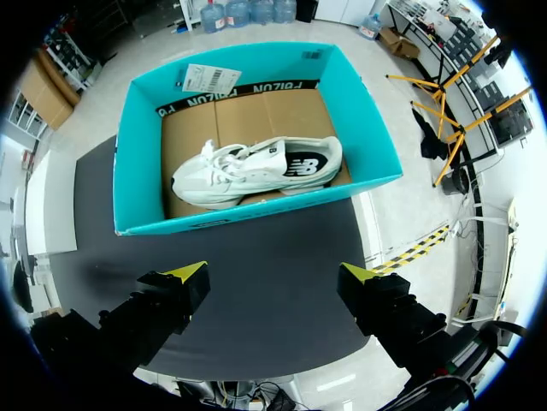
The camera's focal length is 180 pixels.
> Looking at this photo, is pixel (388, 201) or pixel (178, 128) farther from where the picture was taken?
Pixel (388, 201).
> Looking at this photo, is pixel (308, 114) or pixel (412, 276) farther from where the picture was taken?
Pixel (412, 276).
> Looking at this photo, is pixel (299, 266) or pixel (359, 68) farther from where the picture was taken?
Pixel (359, 68).
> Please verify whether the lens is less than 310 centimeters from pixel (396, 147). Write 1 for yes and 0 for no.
1
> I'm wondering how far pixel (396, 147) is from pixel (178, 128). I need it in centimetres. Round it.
158 centimeters.
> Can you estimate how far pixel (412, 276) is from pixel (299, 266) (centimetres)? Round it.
145 centimeters.
